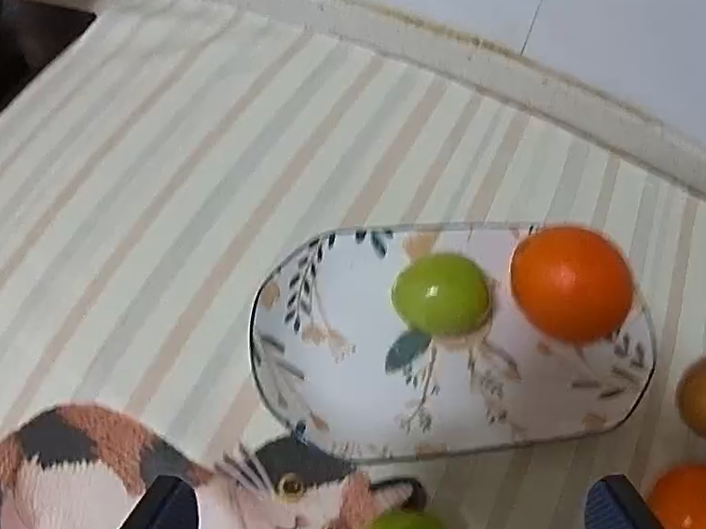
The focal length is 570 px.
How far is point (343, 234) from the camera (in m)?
0.39
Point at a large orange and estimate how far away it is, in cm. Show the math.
Pixel: (568, 277)
Opposite edges: (572, 226), (572, 342)
Size in pixels = 342 - 226 = 116 px
True size ≈ 7.5 cm
Depth = focal length × true size / size in pixels = 570 × 7.5 / 116 = 36.9 cm
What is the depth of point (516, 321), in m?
0.40
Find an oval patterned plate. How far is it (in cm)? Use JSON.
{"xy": [366, 387], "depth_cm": 36.8}
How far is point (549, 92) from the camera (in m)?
0.48
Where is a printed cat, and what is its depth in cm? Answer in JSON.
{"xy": [283, 513], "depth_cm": 33.5}
